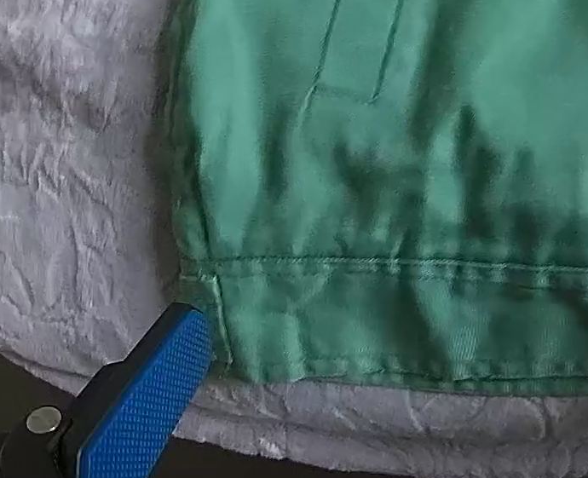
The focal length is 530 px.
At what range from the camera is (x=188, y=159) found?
0.585ft

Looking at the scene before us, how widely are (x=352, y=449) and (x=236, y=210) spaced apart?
107 mm

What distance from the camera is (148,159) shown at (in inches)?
7.83

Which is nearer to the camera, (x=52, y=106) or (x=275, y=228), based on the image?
(x=275, y=228)

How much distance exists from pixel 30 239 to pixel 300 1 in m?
0.154

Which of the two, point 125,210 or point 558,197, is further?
point 125,210

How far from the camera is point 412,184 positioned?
161 mm

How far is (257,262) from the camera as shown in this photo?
176mm

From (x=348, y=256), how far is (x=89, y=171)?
113mm

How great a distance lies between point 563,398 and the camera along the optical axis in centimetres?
17.1

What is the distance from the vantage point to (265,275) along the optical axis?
0.177 m

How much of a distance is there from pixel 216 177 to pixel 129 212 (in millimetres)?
50

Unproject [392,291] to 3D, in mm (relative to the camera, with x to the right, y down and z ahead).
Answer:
(32, 18, 170)

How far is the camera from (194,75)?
175 mm

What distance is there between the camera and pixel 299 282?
175 millimetres

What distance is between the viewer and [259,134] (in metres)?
0.171

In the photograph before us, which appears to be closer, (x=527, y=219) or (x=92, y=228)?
(x=527, y=219)

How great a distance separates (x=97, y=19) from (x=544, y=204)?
19.6cm

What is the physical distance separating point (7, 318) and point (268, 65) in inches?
6.77

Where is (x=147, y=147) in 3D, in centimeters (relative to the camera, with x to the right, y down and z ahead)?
(-5.9, -3.3, 19.9)

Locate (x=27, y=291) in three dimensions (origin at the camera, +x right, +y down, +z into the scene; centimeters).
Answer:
(-12.3, 2.8, 21.8)
